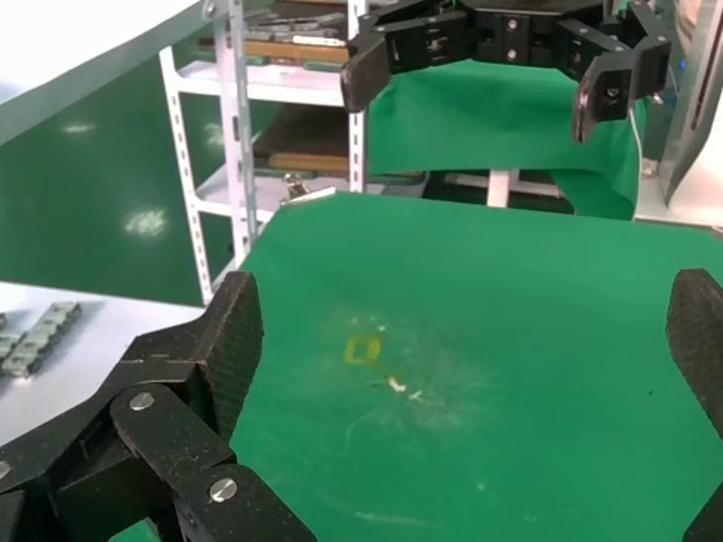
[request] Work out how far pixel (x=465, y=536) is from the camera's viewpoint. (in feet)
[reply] ~1.4 ft.
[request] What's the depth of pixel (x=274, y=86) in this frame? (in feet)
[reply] ~4.8 ft.
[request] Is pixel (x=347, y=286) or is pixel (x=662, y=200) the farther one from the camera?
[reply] Pixel (x=662, y=200).
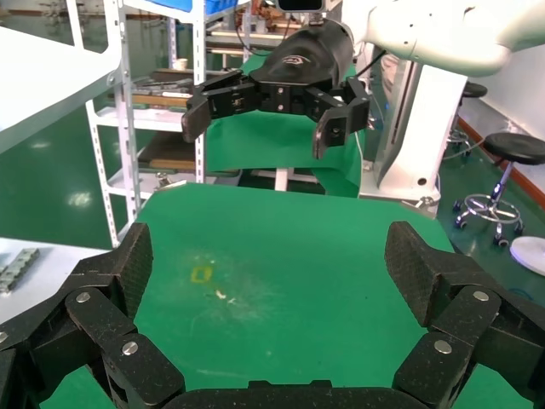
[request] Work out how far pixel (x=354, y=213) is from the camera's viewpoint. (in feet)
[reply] ~2.5 ft.
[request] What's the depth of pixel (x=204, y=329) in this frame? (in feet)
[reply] ~1.6 ft.
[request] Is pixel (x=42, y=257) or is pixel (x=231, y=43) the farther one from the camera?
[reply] Pixel (x=231, y=43).
